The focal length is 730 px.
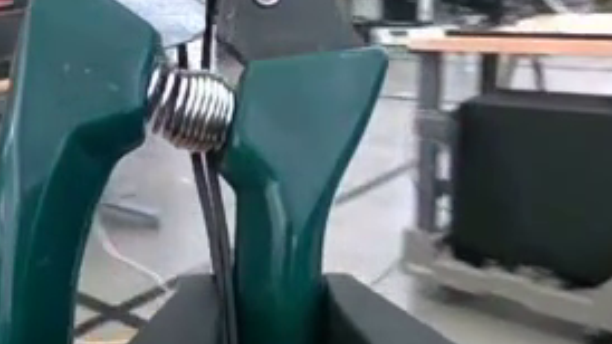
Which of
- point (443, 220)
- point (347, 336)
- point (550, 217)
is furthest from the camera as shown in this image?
point (443, 220)

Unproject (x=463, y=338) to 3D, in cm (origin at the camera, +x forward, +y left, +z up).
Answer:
(233.0, -47.4, -51.6)

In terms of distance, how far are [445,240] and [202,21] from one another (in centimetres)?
249.3

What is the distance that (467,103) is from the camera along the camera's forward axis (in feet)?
7.56

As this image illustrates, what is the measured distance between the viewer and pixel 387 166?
4031mm

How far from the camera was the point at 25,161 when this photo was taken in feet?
0.29

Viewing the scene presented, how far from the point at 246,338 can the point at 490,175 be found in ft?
7.55

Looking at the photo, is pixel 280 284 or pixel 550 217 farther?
pixel 550 217

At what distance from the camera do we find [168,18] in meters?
0.10

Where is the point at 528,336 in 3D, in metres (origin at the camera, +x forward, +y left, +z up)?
(2.329, -0.665, -0.503)

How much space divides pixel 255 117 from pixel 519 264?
2.38 metres

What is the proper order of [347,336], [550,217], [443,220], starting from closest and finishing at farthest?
1. [347,336]
2. [550,217]
3. [443,220]

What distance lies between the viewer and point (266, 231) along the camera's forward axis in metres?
0.10

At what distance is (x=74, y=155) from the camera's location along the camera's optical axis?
0.09m

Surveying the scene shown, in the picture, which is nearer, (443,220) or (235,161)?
(235,161)

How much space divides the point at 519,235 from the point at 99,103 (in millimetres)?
2359

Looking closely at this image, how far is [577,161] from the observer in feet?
7.27

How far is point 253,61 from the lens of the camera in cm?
10.4

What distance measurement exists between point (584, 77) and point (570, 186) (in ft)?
2.74

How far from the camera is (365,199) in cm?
360.1

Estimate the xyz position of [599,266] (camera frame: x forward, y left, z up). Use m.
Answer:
(2.276, -0.850, -0.281)

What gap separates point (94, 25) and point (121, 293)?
2677 millimetres
